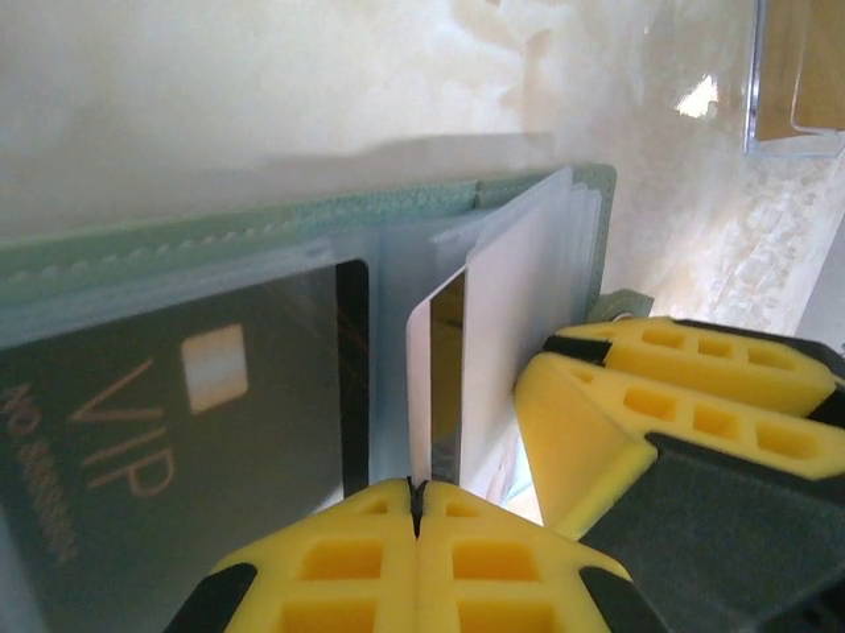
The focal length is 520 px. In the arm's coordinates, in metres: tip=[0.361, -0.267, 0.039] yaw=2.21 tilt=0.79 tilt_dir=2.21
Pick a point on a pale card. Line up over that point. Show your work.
Pale card: pixel (515, 310)
Where the gripper would land: (357, 464)
Gap right in the picture ≈ 0.038 m
Gap up in the picture ≈ 0.024 m
Picture right, in the arm's axes = (cos(yaw), sin(yaw)) = (cos(2.21), sin(2.21)) = (-0.597, 0.803)
Picture up, in the arm's axes = (-sin(yaw), cos(yaw)) = (-0.803, -0.597)
Move = gap right × picture right + gap up × picture up = 0.038 × (-0.597, 0.803) + 0.024 × (-0.803, -0.597) = (-0.042, 0.016) m
Goal = tip + move = (0.361, -0.267) + (-0.042, 0.016) = (0.319, -0.251) m
Distance to move = √((-0.042)² + 0.016²) = 0.045 m
Lined up before the move (within 0.02 m)? 0.045 ≥ 0.02, so no
